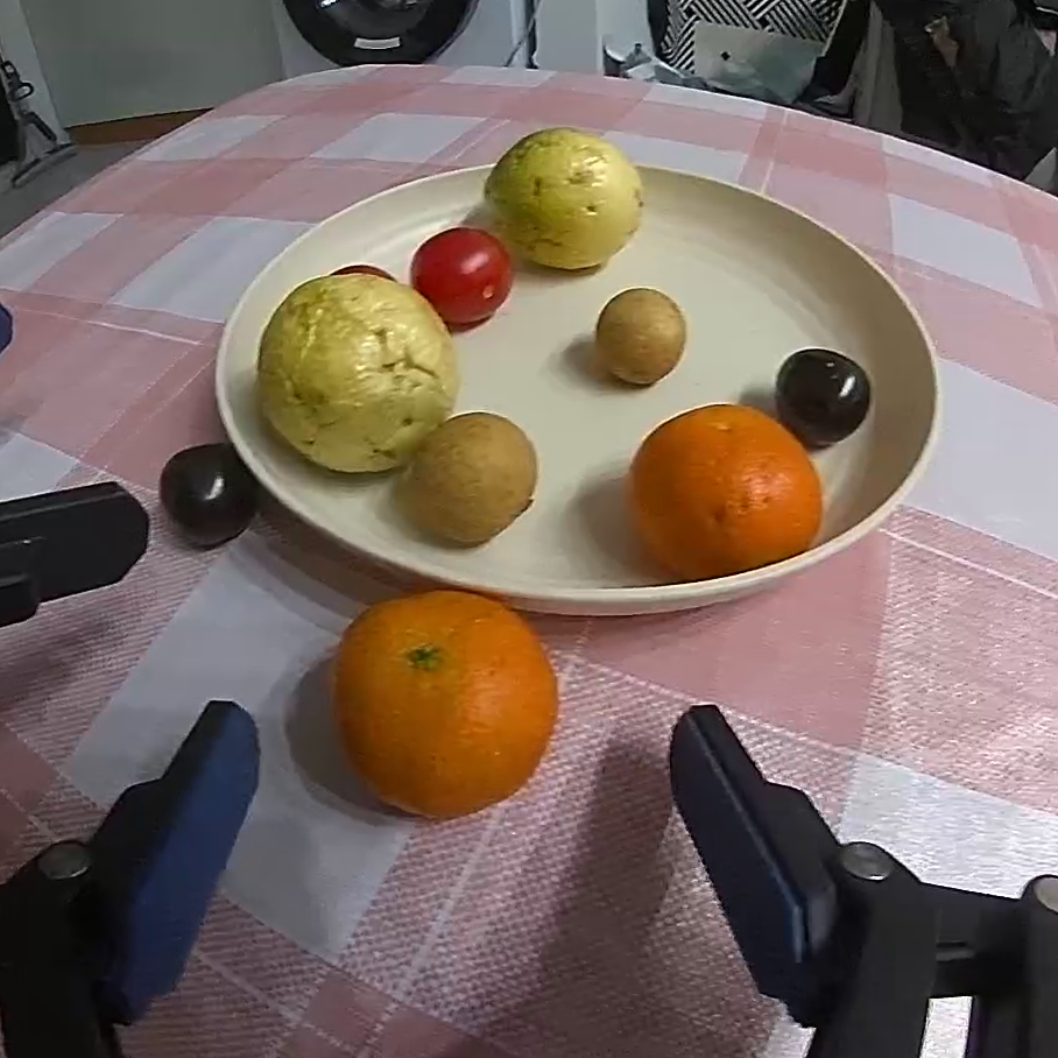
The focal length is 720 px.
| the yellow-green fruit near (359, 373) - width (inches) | 1.7 |
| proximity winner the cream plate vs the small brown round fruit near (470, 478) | small brown round fruit |
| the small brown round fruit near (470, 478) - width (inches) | 1.2 |
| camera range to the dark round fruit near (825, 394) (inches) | 6.1 |
